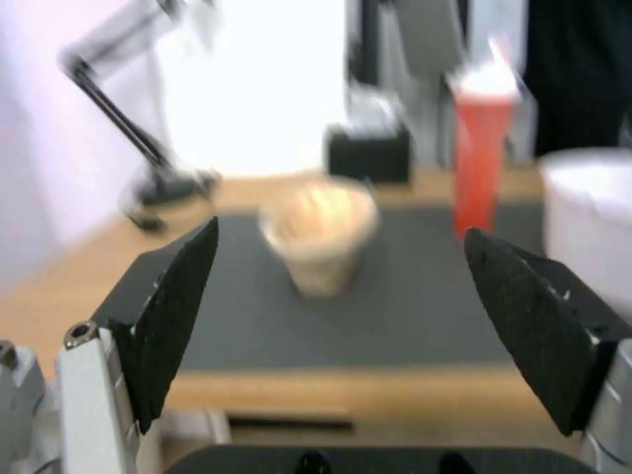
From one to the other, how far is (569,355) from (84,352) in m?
0.115

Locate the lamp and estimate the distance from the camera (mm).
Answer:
(126, 132), 751 mm

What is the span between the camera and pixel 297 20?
0.826 meters

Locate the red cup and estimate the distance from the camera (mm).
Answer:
(479, 165), 477 mm

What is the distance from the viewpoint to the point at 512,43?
2.504 meters

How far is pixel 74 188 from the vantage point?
3.209 feet

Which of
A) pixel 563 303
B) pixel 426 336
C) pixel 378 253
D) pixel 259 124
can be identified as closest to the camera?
pixel 563 303

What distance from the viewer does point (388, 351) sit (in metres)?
0.342

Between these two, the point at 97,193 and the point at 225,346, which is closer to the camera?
the point at 225,346

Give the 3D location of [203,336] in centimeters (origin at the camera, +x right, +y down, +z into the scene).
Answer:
(-13.1, 8.6, 37.5)

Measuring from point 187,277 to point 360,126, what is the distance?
2.362ft

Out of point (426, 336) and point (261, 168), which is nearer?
point (426, 336)

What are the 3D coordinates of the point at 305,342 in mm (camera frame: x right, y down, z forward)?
(-11, 87, 361)

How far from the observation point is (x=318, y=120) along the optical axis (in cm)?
88.9

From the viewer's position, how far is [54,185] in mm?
980

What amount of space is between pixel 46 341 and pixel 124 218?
1.153 feet

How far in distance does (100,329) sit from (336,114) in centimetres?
85.7

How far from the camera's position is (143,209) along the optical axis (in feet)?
2.446

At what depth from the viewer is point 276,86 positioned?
2.873 ft
